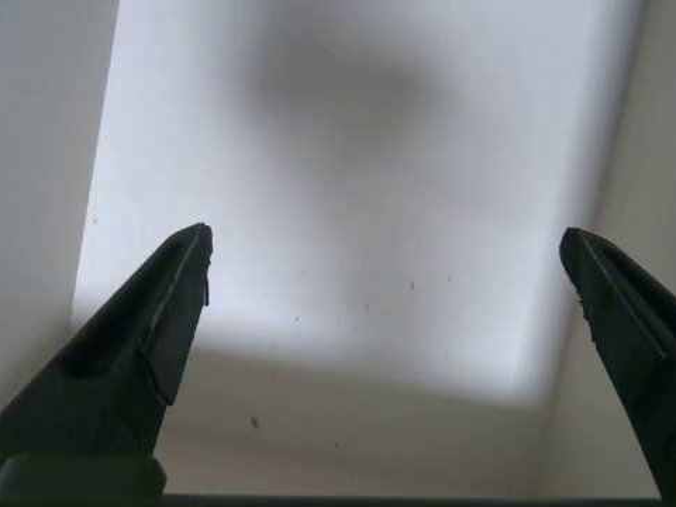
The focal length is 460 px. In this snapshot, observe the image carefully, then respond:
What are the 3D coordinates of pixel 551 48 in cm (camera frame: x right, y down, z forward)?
(13.6, -13.0, 28.6)

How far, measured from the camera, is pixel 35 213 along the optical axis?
25.6 cm

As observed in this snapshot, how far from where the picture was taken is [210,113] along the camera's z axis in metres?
0.296

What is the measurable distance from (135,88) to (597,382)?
0.329m

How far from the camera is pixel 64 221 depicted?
0.921 ft

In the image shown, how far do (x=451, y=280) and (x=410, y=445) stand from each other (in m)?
0.115

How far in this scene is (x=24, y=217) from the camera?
248mm

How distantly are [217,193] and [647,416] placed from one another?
262 millimetres

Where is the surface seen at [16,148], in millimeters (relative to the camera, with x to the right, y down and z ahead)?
(-157, -52, 231)

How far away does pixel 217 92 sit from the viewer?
0.295m

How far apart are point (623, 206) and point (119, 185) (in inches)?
11.90

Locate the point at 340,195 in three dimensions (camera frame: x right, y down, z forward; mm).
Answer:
(2, -38, 299)

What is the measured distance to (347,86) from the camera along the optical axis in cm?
29.5

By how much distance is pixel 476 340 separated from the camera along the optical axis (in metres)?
0.301

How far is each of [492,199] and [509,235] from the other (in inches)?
1.03

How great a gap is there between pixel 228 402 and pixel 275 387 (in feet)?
0.106

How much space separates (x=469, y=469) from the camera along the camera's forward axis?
1.014 feet

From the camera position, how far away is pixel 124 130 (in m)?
0.295
